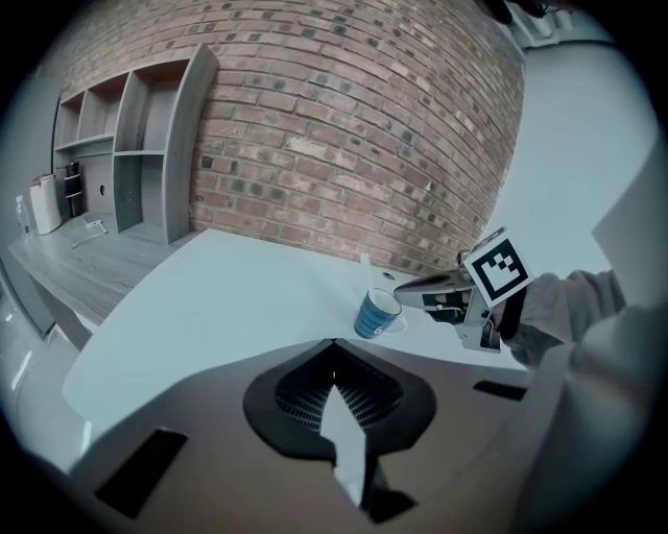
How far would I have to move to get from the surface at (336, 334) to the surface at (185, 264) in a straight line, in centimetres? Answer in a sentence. Taking depth into account, the surface at (336, 334) and the surface at (185, 264) are 40.0 centimetres apart.
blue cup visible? yes
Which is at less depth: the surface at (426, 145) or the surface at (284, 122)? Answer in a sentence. Between the surface at (426, 145) and the surface at (284, 122), the one closer to the camera is the surface at (284, 122).
